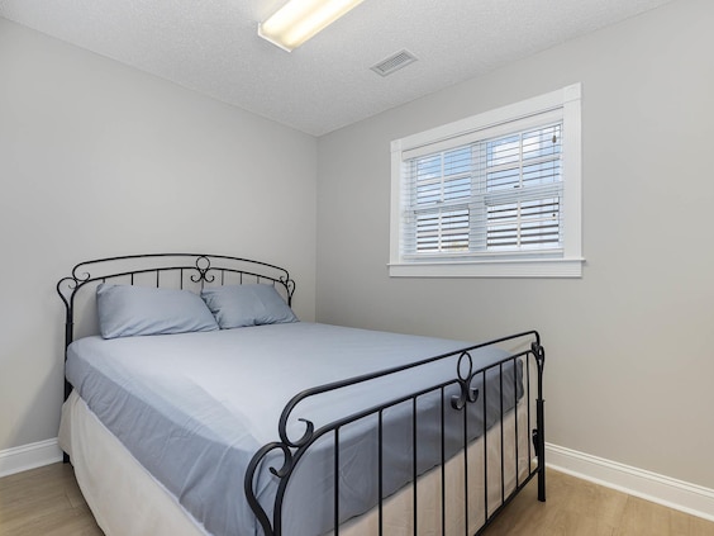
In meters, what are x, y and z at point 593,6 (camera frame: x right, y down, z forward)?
(1.22, -1.35, 1.91)

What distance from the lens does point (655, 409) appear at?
1831mm

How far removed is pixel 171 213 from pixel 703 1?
3.32m

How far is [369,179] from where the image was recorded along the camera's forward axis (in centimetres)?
328

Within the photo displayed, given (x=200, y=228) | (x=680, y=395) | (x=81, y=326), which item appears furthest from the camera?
(x=200, y=228)

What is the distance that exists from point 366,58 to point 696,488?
9.52 feet

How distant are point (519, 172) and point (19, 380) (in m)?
3.21

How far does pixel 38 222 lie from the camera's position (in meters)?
2.29

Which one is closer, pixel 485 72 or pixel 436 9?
pixel 436 9

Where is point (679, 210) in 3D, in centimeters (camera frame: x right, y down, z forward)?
(157, -28, 178)

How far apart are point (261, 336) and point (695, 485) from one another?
2305 mm

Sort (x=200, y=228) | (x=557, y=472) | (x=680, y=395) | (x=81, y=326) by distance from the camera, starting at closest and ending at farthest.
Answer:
1. (x=680, y=395)
2. (x=557, y=472)
3. (x=81, y=326)
4. (x=200, y=228)

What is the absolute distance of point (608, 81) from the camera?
201 centimetres

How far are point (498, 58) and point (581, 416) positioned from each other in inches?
86.5

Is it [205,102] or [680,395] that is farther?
[205,102]

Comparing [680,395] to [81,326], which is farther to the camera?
[81,326]

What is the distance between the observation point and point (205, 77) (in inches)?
108

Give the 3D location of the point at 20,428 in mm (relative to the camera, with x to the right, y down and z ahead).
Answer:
(-1892, 908, 2233)

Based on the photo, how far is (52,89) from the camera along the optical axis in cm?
237

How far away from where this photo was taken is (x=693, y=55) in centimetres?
177

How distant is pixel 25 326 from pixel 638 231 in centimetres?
339

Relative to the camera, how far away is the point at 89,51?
249 cm

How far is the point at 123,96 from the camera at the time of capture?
263 centimetres
